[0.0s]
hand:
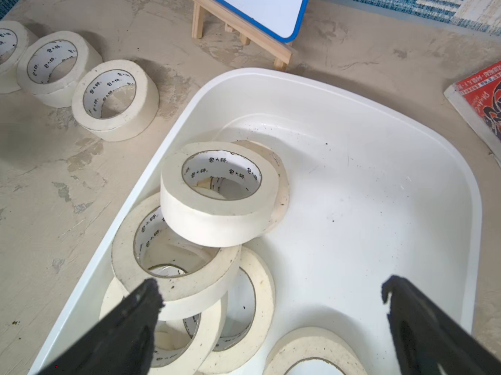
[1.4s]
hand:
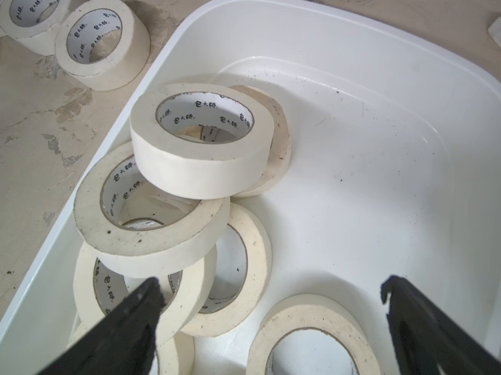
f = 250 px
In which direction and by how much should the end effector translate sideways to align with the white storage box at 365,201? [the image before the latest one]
right: 4.8in
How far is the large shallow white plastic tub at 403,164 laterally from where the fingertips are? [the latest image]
right: 5.7in
